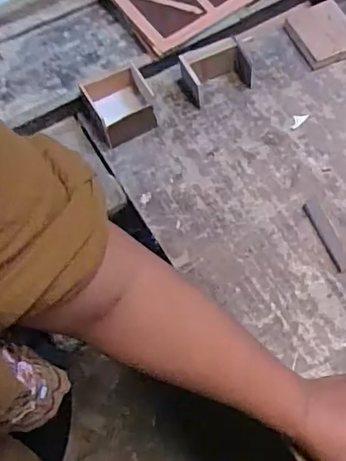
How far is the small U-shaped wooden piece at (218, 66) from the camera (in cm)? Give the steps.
Edge pixels: (180, 85), (249, 57)
Real size ≈ 8.7 cm
Size in pixels = √((249 - 180)² + (85 - 57)²) = 74 px
Focal length ≈ 540 px
Depth = focal length × real size / size in pixels = 540 × 8.7 / 74 = 63.5 cm
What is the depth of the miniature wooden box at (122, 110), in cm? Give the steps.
Edge pixels: (103, 74), (134, 138)
Real size ≈ 8.0 cm
Size in pixels = √((134 - 103)² + (138 - 74)²) = 71 px
Depth = focal length × real size / size in pixels = 540 × 8.0 / 71 = 60.8 cm
